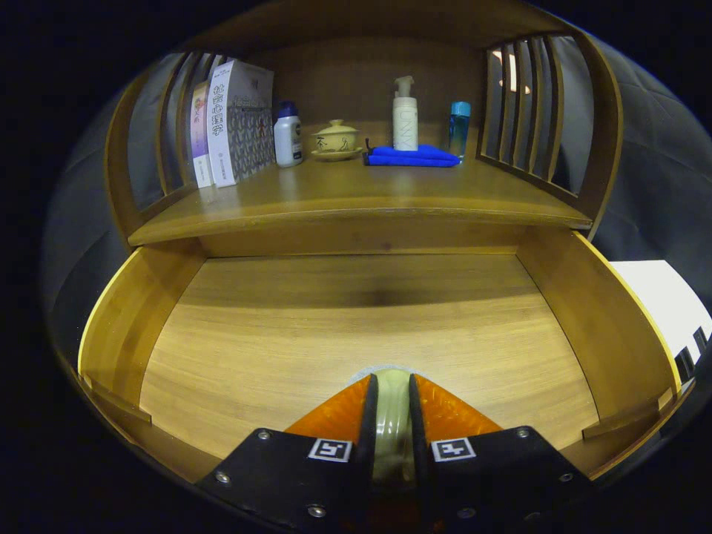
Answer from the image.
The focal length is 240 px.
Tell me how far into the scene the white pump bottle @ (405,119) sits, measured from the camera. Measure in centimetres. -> 33.3 centimeters from the camera.
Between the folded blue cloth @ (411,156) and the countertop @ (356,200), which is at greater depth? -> The folded blue cloth is deeper.
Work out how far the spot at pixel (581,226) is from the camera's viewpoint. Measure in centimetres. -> 16.8 centimeters, roughly.
